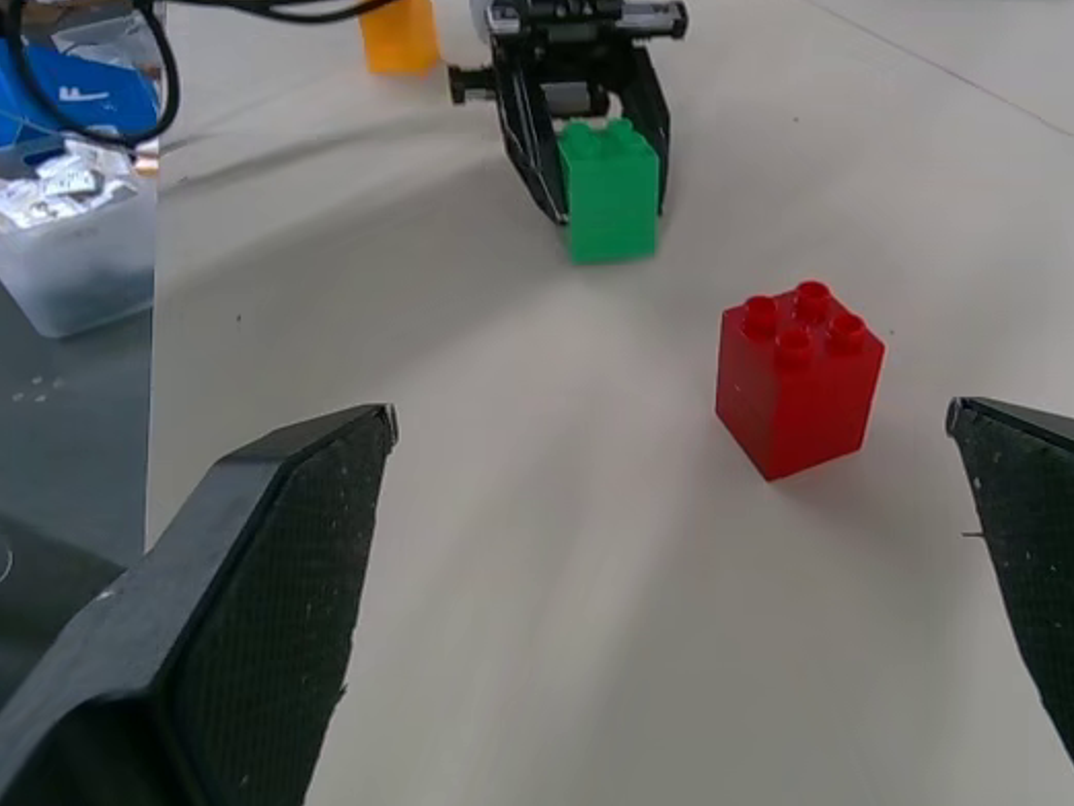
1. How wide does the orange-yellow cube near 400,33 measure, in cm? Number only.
3.8
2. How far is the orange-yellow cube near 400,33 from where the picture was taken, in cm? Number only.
42.6
